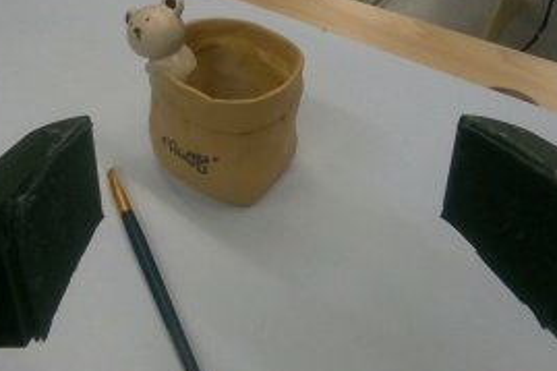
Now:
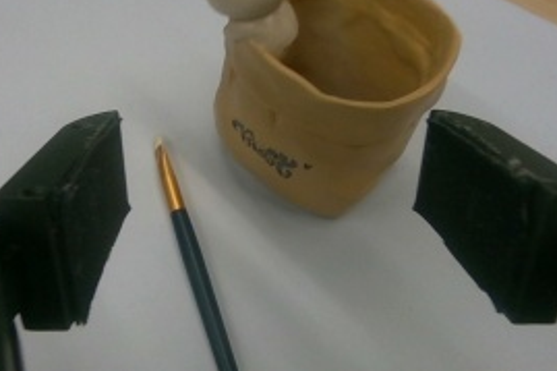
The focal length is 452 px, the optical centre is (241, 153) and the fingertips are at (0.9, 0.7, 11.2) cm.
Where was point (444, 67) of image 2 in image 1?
[293, 74]
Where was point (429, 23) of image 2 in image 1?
[288, 53]
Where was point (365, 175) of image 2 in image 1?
[260, 160]
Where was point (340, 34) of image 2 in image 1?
[236, 71]
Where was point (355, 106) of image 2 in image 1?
[233, 103]
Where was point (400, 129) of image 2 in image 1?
[272, 117]
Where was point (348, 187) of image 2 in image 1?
[252, 174]
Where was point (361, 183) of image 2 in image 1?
[260, 170]
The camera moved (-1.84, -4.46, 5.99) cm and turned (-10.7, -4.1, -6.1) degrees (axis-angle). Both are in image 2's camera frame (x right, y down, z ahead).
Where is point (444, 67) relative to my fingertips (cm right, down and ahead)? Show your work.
Same point in image 1: (293, 74)
Lens distortion: small
Corrected for the turn = (293, 74) rotated by (10.7, 4.1, 6.1) degrees = (343, -10)
Parallax in x = 343 - 444 = -101 px
Pixels from centre = 343 - 241 = 102 px
Depth = (focal length · move right - pixels from centre · move ahead) / parallax = (452 · (-1.84) - 102 · 5.99) / (-101) = (-831.68 - 610.98) / (-101) = -1442.66 / (-101) = 14.3 cm
Right of the camera = (x - centre x) · depth / focal length = (444 - 241) · 14.3 / 452 = 6.4 cm
Down from the camera = (y - centre y) · depth / focal length = (67 - 153) · 14.3 / 452 = -2.7 cm
From the fingertips = (right, down, depth) - fingertips = (6.4, -2.7, 14.3) - (0.9, 0.7, 11.2) = (5.5, -3.4, 3.1) cm
Would closing now pinch that exact spot? no
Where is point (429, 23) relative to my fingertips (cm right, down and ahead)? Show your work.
Same point in image 1: (288, 53)
Lens distortion: small
Corrected for the turn = (288, 53) rotated by (10.7, 4.1, 6.1) degrees = (341, -34)
Parallax in x = 341 - 429 = -88 px
Pixels from centre = 341 - 241 = 100 px
Depth = (focal length · move right - pixels from centre · move ahead) / parallax = (452 · (-1.84) - 100 · 5.99) / (-88) = (-831.68 - 599) / (-88) = -1430.68 / (-88) = 16.3 cm
Right of the camera = (x - centre x) · depth / focal length = (429 - 241) · 16.3 / 452 = 6.8 cm
Down from the camera = (y - centre y) · depth / focal length = (23 - 153) · 16.3 / 452 = -4.7 cm
From the fingertips = (right, down, depth) - fingertips = (6.8, -4.7, 16.3) - (0.9, 0.7, 11.2) = (5.9, -5.4, 5.1) cm
Would closing now pinch that exact spot? no
